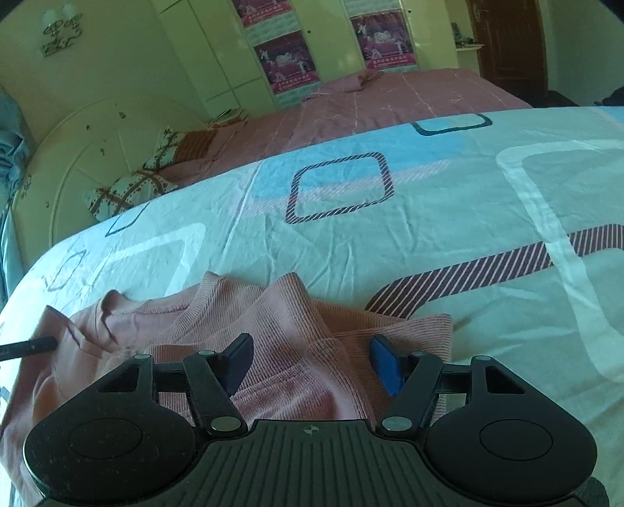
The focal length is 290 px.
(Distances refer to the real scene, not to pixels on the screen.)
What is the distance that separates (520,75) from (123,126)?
10.749 ft

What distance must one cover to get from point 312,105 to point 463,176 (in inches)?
51.74

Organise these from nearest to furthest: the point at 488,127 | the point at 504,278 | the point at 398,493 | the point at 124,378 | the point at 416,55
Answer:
1. the point at 398,493
2. the point at 124,378
3. the point at 504,278
4. the point at 488,127
5. the point at 416,55

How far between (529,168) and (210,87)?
8.108ft

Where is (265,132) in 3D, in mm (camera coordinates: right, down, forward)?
(-251, -738, 1428)

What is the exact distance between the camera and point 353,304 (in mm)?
192

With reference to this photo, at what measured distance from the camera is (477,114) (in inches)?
12.20

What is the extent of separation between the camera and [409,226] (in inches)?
8.62

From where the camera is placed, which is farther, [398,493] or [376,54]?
[376,54]

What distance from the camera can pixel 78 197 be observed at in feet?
3.287

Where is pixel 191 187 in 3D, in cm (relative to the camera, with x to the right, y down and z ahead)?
(-20.1, -13.8, 44.3)

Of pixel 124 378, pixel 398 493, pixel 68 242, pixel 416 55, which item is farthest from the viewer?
pixel 416 55

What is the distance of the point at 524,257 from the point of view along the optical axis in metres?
0.160

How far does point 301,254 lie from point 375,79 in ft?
5.157

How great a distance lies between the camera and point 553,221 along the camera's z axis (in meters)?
0.165

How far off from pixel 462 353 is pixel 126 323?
11.51 inches

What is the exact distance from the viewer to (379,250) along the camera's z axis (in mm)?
214

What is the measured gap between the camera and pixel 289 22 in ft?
5.018

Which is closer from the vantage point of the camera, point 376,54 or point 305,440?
point 305,440

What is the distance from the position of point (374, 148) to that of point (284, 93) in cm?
209.0

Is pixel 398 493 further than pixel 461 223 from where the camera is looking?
No

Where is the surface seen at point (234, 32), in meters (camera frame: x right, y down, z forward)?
(-0.580, -1.779, 1.588)

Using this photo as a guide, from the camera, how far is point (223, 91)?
1978mm
